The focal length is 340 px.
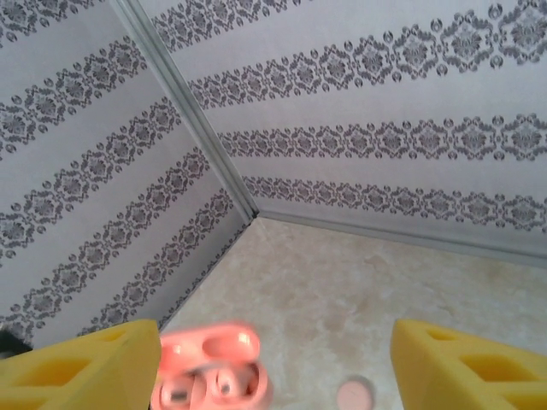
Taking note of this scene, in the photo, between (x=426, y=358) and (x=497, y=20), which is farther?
(x=497, y=20)

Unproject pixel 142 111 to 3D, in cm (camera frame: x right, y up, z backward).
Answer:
(-28.1, 20.8, -71.7)

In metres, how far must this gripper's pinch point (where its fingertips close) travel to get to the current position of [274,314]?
0.572

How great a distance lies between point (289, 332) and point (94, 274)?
41.3 cm

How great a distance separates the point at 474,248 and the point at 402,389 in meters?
0.580

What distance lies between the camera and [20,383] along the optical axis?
63 mm

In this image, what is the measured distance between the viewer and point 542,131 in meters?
0.412

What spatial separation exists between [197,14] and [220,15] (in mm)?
57

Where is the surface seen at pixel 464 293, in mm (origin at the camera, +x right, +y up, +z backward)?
(298, -132, -520)

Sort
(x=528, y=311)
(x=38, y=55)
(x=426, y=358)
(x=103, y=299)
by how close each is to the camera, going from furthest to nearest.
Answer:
(x=103, y=299) > (x=38, y=55) > (x=528, y=311) > (x=426, y=358)

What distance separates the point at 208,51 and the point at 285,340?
0.556 metres

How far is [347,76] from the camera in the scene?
516 mm

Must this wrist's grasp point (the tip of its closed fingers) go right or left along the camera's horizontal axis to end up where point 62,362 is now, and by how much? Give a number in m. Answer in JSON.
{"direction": "left", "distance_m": 0.046}

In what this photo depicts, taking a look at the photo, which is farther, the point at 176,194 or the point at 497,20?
the point at 176,194

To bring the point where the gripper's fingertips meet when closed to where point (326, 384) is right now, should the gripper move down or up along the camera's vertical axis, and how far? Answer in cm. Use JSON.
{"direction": "down", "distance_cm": 23.0}

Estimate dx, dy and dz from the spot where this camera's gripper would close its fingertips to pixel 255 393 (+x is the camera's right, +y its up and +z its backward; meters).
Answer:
(-0.010, -0.054, -0.067)

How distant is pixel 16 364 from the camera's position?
0.221 feet

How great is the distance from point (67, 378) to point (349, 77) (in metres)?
0.528

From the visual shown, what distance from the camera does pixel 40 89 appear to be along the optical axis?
1.902 feet

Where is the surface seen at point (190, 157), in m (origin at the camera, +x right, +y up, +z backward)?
(-0.203, 0.124, -0.817)

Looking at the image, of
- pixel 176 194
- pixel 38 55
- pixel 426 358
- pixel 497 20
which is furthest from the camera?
pixel 176 194

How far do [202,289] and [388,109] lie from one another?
54.9cm

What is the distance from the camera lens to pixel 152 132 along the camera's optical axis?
73.9cm

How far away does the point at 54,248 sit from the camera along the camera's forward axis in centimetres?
62.4

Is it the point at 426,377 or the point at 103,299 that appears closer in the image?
the point at 426,377

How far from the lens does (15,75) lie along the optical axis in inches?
21.73

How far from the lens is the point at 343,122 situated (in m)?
0.581
